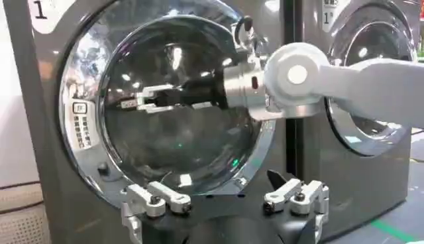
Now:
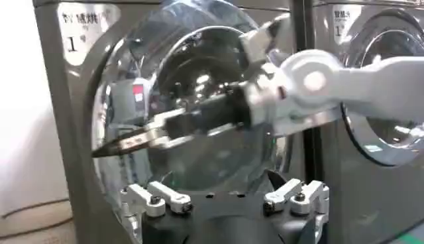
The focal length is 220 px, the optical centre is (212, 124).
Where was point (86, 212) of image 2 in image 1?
[56, 193]
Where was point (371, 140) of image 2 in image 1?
[351, 131]
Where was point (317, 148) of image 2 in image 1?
[299, 136]
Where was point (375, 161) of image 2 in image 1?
[354, 151]
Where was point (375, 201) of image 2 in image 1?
[351, 189]
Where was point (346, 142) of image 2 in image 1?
[327, 132]
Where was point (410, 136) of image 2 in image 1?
[387, 128]
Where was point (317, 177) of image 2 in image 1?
[297, 166]
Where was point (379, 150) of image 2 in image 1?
[358, 141]
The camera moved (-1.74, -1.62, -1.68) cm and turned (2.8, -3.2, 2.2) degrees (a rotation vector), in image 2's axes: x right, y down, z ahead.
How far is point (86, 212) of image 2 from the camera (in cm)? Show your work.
Same point in image 1: (56, 193)
Lens distortion: small
Without the rotation = (56, 193) rotated by (-2.8, 3.2, -2.2) degrees = (74, 208)
Parallax in x = 74 - 86 = -12 px
Pixels from centre = 74 - 212 = -138 px
Depth = (focal length × move right - pixels from centre × move ahead) / parallax = (220 × (-1.74) - (-138) × (-1.68)) / (-12) = (-382.8 - 231.84) / (-12) = -614.64 / (-12) = 51.2 cm
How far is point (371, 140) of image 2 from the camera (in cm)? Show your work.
Same point in image 1: (351, 131)
Lens distortion: small
Without the rotation = (351, 131) rotated by (-2.8, 3.2, -2.2) degrees = (370, 136)
Parallax in y = 136 - 140 = -4 px, too small to triangulate
Depth ≈ 76.3 cm
